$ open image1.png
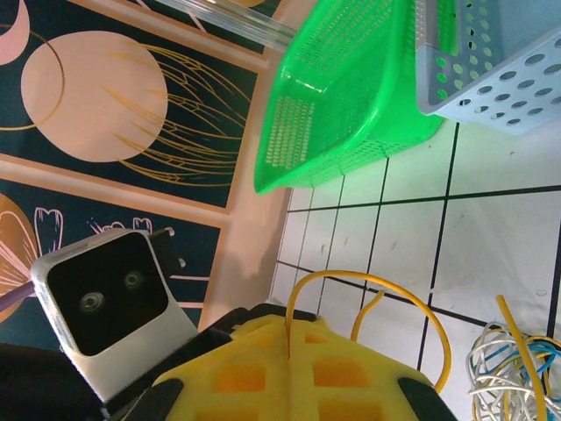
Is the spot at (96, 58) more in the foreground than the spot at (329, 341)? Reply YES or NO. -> NO.
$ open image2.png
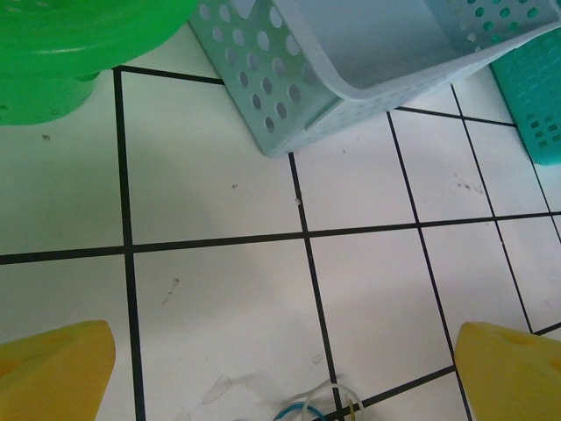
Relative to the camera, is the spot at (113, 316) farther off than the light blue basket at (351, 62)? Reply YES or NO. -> NO.
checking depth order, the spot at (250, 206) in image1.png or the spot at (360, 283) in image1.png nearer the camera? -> The spot at (360, 283) in image1.png sits closer.
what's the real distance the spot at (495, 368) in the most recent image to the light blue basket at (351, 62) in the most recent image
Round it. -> About 0.24 m apart.
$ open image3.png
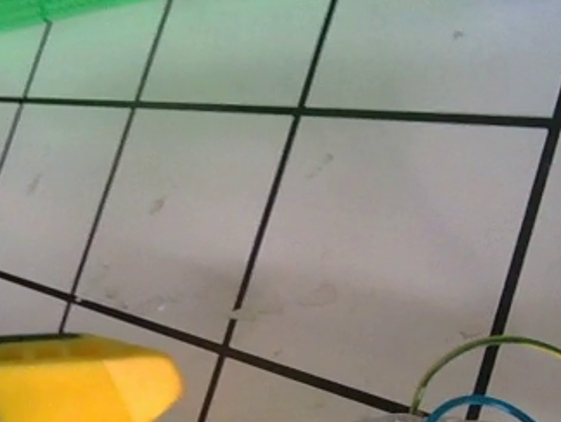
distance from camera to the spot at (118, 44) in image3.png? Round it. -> Looks like 0.36 m.
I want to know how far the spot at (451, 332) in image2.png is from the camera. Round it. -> It's 0.24 m away.
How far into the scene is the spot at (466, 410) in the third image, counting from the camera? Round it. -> I'd estimate 0.21 m.
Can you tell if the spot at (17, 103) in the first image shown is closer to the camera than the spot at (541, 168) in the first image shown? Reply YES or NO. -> NO.
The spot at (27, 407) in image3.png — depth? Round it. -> About 0.20 m from the camera.
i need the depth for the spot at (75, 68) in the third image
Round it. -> Roughly 0.38 m from the viewpoint.
